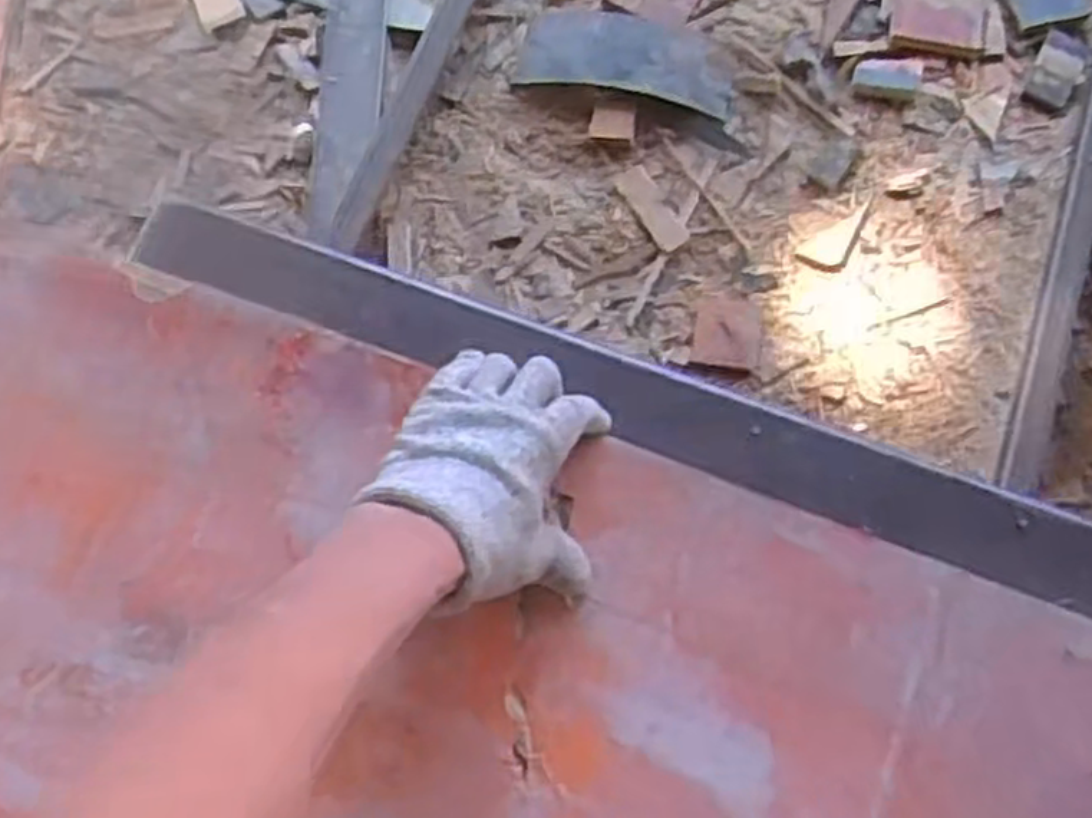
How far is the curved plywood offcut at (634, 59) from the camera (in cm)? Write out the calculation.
Opposite edges: (518, 51), (732, 89)
True span ≈ 16.0 cm
Span in pixels = √((732 - 518)² + (89 - 51)²) = 217 px
Focal length ≈ 1060 px
Distance from the camera = focal length × true span / span in pixels = 1060 × 16.0 / 217 = 78.2 cm
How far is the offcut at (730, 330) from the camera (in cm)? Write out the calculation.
Opposite edges: (725, 296), (725, 371)
True span ≈ 5.2 cm
Span in pixels = 371 - 296 = 75 px
Distance from the camera = focal length × true span / span in pixels = 1060 × 5.2 / 75 = 73.5 cm
